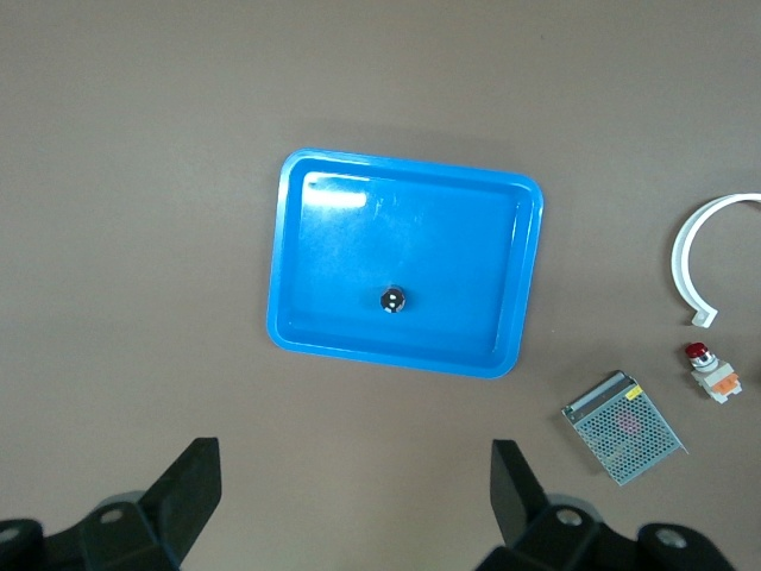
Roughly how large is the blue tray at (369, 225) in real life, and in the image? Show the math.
Real size ≈ 33.2 cm
Opposite edges: (274, 245), (529, 279)
Size in pixels = √((529 - 274)² + (279 - 245)²) = 257 px
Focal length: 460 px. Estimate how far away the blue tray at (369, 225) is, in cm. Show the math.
Distance = focal length · real size / size in pixels = 460 · 33.2 / 257 = 59.4 cm
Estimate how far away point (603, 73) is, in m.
0.576
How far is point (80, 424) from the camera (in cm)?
67.5
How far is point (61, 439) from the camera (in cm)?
68.0
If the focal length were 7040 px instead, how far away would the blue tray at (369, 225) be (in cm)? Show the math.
Distance = focal length · real size / size in pixels = 7040 · 33.2 / 257 = 909.4 cm
